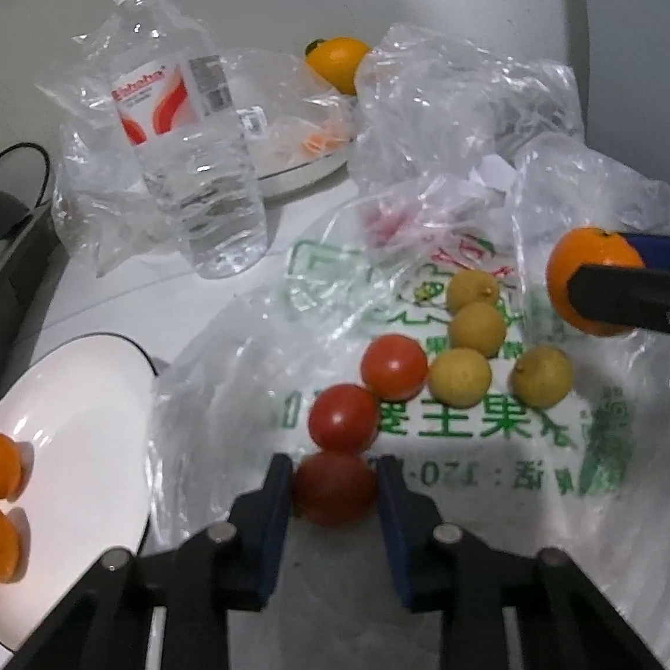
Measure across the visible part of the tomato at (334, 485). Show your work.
Real size ≈ 2.5 cm
Edge pixels: (330, 526), (339, 452)
Size in pixels = √((339 − 330)² + (526 − 452)²) = 75 px
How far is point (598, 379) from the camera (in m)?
0.134
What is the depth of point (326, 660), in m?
0.092
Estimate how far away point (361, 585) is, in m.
0.108
